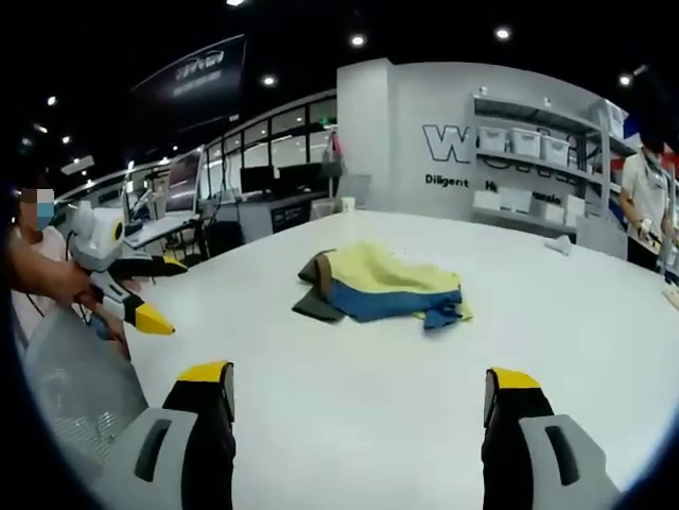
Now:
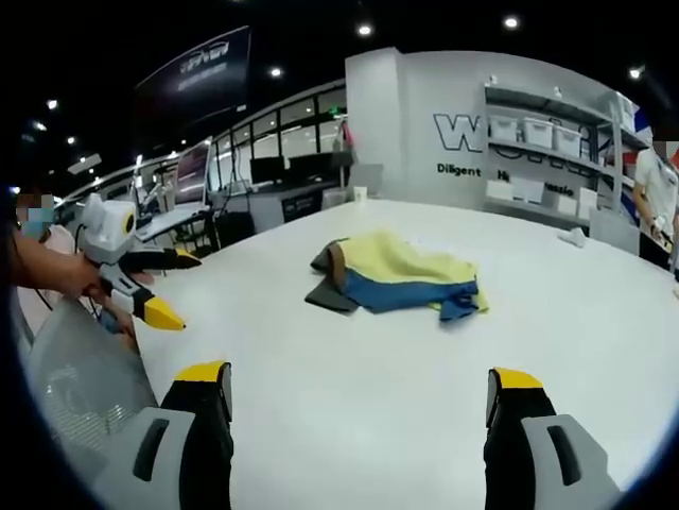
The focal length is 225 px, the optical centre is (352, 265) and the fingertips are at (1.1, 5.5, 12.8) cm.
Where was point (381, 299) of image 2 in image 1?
[367, 309]
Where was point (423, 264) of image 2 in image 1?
[408, 274]
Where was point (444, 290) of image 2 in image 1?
[428, 299]
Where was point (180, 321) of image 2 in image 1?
[170, 327]
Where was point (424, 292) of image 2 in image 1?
[409, 302]
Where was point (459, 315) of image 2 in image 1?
[443, 323]
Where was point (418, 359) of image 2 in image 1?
[403, 366]
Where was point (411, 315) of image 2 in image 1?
[395, 323]
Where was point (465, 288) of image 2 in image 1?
[449, 297]
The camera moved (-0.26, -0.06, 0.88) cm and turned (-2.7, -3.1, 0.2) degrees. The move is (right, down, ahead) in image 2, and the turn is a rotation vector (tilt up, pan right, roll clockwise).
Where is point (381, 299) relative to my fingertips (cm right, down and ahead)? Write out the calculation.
In image 1: (367, 309)
Lens distortion: small
Corrected for the turn = (367, 309) rotated by (2.7, 3.1, -0.2) degrees = (379, 298)
Disparity in x = 379 - 381 = -2 px, too small to triangulate
Estimated depth ~ 32.9 cm
Right of the camera ~ 4.4 cm
Down from the camera ~ 5.1 cm
Offset = (right, down, depth) - fingertips = (4.4, 5.1, 32.9) - (1.1, 5.5, 12.8) = (3.3, -0.4, 20.1) cm
Is that point where the fingertips would close? no
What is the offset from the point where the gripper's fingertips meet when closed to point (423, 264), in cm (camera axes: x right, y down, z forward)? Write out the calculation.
In image 1: (408, 274)
Lens distortion: small
Corrected for the turn = (408, 274) rotated by (2.7, 3.1, -0.2) degrees = (421, 263)
Disparity in x = 421 - 423 = -2 px, too small to triangulate
Estimated depth ~ 36.4 cm
Right of the camera ~ 12.0 cm
Down from the camera ~ -0.2 cm
Offset = (right, down, depth) - fingertips = (12.0, -0.2, 36.4) - (1.1, 5.5, 12.8) = (10.9, -5.7, 23.6) cm
Is that point where the fingertips would close? no
